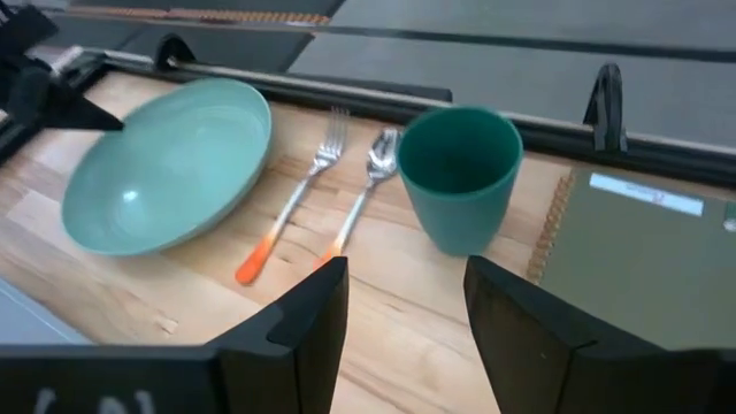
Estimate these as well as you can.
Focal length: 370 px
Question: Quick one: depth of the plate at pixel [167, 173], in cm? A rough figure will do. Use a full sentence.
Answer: The distance between the lens and the plate at pixel [167, 173] is 45 cm.

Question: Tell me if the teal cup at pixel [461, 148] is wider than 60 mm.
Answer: yes

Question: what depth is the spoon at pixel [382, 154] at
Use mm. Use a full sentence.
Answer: From the viewpoint of this photo, the spoon at pixel [382, 154] is 366 mm away.

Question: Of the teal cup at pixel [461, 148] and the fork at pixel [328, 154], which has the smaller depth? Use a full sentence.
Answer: Looking at the teal cup at pixel [461, 148] and the fork at pixel [328, 154], the camera sits closer to the teal cup.

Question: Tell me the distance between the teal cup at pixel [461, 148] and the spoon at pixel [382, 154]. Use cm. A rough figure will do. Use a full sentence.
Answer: The Euclidean distance from the teal cup at pixel [461, 148] to the spoon at pixel [382, 154] measures 11 cm.

